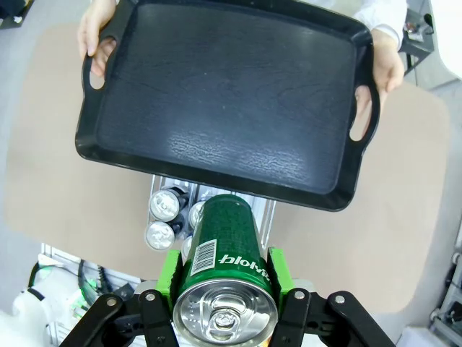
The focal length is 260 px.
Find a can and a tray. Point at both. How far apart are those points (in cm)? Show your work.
Can: pixel (225, 306), depth ≈ 11.1 cm
Tray: pixel (228, 94), depth ≈ 34.2 cm
Gap across the image ≈ 17.2 cm
Depth gap = 34.2 - 11.1 = 23.1 cm
Straight-line distance = √(gap across the image² + depth gap²) = √(17.2² + 23.1²) = 28.8 cm
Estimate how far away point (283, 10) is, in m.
0.32
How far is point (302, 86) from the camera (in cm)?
34.0
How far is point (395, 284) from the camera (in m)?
0.55
